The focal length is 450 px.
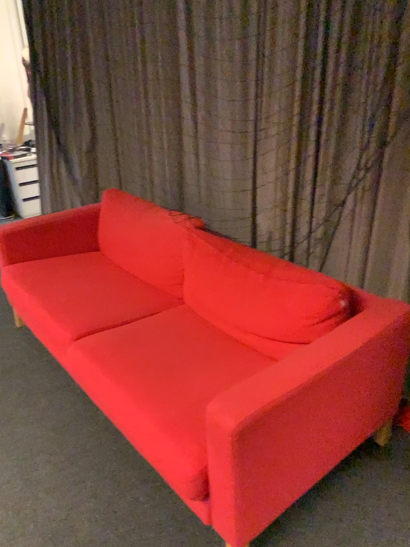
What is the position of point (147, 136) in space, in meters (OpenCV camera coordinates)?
(-0.37, -0.86, 2.97)

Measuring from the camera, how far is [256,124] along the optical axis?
7.07 feet

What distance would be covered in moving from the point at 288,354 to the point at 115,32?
2.45 m

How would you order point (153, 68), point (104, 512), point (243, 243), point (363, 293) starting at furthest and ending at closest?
point (153, 68) > point (243, 243) > point (363, 293) > point (104, 512)

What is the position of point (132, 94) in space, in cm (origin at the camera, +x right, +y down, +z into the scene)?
(-47, -113, 295)

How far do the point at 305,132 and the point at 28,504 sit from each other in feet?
5.95

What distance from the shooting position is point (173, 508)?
1.63m

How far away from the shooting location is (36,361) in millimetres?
2453

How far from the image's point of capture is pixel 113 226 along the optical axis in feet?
8.81

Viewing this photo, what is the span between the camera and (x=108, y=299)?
2.24 metres

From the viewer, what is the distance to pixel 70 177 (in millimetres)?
3689

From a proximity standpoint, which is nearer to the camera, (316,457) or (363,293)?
(316,457)

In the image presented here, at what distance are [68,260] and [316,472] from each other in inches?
71.1

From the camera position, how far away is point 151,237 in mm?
2393

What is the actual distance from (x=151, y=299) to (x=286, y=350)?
0.87 meters

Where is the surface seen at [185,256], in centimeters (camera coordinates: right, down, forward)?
(-9, -5, 211)

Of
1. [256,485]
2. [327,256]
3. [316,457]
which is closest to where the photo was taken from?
[256,485]

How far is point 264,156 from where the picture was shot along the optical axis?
213cm

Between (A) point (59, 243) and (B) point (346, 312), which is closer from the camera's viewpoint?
(B) point (346, 312)

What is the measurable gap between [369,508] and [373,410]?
0.33m

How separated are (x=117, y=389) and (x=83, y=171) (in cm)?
241

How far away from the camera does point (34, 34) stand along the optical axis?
3.53 metres
